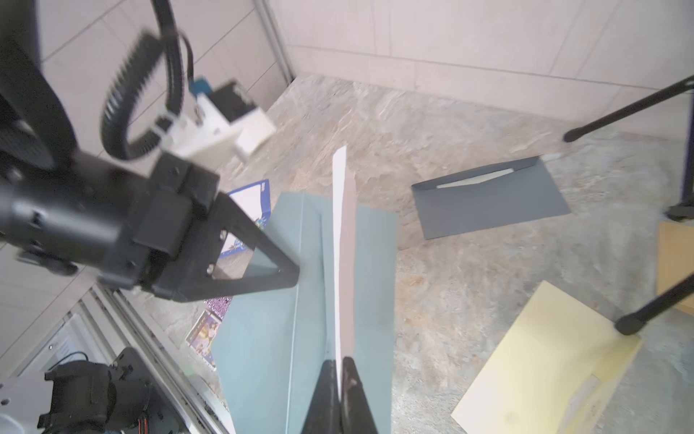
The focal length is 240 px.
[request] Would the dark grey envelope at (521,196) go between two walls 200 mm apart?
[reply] yes
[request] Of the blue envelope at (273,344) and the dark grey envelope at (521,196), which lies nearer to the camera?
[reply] blue envelope
